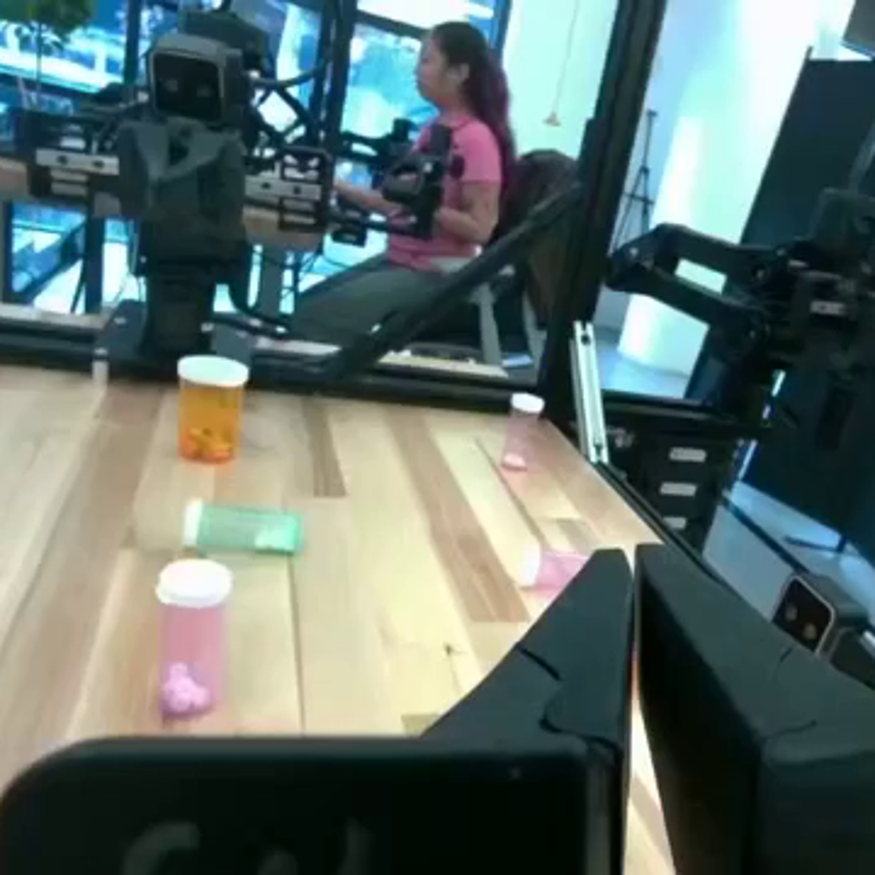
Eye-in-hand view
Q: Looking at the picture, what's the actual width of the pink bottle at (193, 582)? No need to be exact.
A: Roughly 0.02 m.
